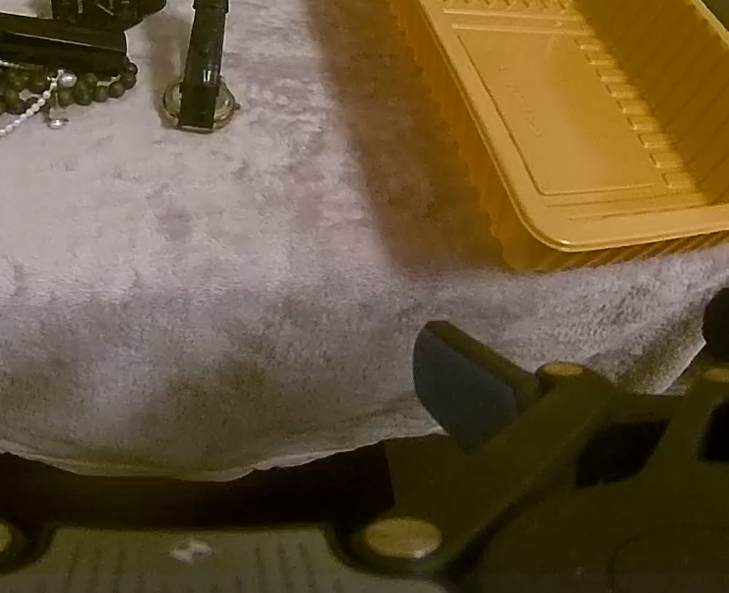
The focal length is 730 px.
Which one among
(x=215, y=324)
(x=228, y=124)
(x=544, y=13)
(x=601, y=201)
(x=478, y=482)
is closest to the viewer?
(x=478, y=482)

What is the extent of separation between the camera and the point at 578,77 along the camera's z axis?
41.4 cm

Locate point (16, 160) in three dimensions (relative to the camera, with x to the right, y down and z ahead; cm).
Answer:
(-14.6, -5.5, 28.0)

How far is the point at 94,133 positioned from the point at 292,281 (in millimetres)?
110

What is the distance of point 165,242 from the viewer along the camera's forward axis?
0.279 meters

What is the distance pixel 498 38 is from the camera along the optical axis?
41.5cm

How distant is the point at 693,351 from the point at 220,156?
1.019 ft

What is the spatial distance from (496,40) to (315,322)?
0.219 meters

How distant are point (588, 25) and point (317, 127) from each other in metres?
0.232

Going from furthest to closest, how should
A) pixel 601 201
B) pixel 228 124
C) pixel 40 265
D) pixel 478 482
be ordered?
1. pixel 601 201
2. pixel 228 124
3. pixel 40 265
4. pixel 478 482

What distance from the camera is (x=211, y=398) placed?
0.318m

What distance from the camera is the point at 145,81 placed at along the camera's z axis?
12.72 inches

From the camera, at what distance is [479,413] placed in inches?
4.43

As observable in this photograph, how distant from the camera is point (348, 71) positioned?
14.33 inches

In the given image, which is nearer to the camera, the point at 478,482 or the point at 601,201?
the point at 478,482

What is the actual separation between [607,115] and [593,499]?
368 millimetres

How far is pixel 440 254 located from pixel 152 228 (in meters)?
0.121

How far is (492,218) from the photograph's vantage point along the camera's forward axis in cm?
31.7

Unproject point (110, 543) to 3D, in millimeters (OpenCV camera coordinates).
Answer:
(-22, 23, 62)

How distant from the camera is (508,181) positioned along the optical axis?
259mm

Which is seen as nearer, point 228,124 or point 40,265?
point 40,265

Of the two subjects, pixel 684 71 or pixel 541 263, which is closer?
pixel 541 263

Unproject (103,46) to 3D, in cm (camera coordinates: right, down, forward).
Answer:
(-11.6, -11.1, 30.1)
